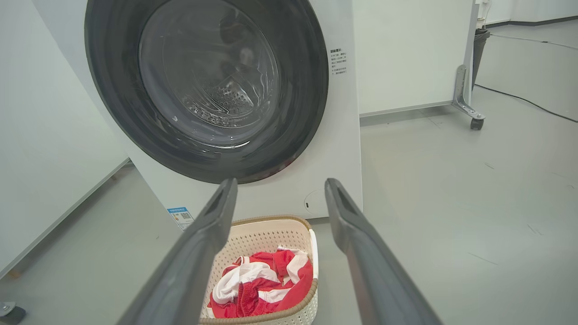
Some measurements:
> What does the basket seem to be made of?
Plastic
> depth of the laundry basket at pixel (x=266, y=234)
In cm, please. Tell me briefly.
56.4 cm from the camera.
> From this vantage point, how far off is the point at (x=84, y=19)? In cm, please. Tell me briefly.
Roughly 37.6 cm.
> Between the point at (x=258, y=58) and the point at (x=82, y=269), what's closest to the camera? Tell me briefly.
That's the point at (x=258, y=58).
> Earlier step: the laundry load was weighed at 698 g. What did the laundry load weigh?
The laundry load weighed 698 g.
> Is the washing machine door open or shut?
Shut
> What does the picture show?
A gripper's two dark fingers point toward a basket of red and white fabric in front of a white front-loading washing machine.
